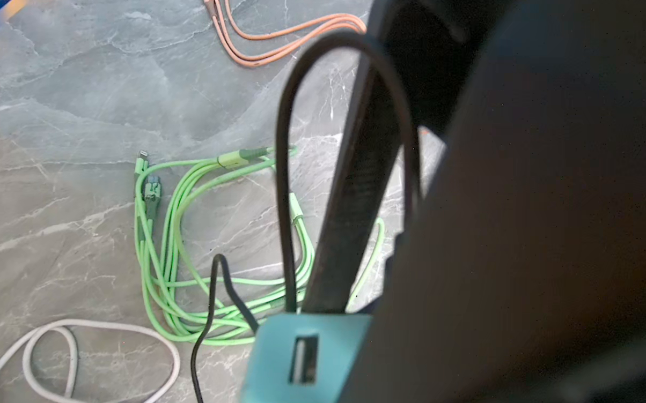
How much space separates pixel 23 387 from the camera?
25.8 centimetres

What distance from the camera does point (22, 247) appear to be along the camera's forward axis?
0.292m

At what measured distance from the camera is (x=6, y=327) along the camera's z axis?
0.273 meters

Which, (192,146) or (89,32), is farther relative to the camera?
(89,32)

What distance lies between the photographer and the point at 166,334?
0.826 feet

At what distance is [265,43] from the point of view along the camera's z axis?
0.354 m

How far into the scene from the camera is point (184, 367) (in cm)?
25.9

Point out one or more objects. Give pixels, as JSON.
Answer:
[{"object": "coiled green cable", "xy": [171, 245]}]

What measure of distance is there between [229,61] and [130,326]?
22.7cm

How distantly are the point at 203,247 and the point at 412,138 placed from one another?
0.253 meters

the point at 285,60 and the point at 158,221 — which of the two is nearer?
the point at 158,221

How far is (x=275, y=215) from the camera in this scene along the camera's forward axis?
297 millimetres

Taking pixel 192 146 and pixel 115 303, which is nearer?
pixel 115 303

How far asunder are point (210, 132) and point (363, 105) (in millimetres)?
280

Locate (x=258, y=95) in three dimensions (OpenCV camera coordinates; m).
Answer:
(-0.057, -0.089, 0.335)

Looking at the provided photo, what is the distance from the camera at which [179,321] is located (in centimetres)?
26.4

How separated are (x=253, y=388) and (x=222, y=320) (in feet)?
0.665

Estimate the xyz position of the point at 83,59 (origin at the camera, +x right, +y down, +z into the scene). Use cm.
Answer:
(-21.8, -12.1, 35.1)
